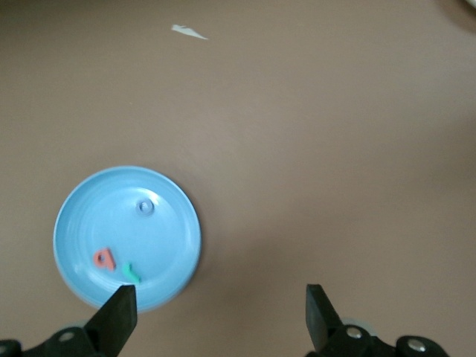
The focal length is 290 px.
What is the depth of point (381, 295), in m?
0.43
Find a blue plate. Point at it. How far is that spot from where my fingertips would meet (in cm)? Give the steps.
Where the fingertips would meet: at (222, 290), depth ~ 16.4 cm
Blue plate: at (128, 227), depth ~ 41.0 cm
Ahead = object depth - fingertip depth = 41.0 - 16.4 = 24.6 cm
Right of the fingertips ~ -15.0 cm
Down from the fingertips ~ 0.3 cm
Straight-line distance = sqrt(ahead**2 + right**2 + down**2) = sqrt(24.6**2 + (-15.0)**2 + 0.3**2) = 28.8 cm
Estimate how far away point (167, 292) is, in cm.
39.9
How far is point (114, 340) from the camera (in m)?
0.12
